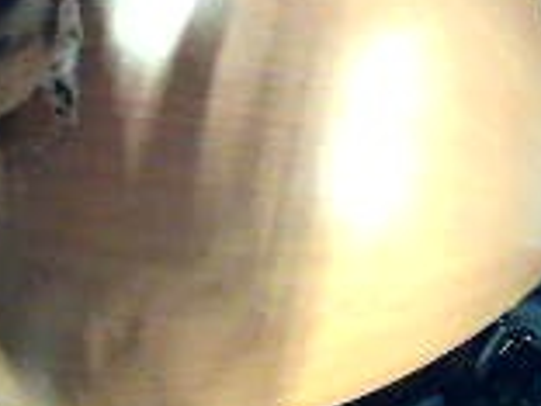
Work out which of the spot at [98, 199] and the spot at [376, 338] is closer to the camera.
The spot at [98, 199]
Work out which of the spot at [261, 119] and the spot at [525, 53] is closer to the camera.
The spot at [261, 119]
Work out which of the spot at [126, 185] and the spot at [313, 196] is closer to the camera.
The spot at [126, 185]
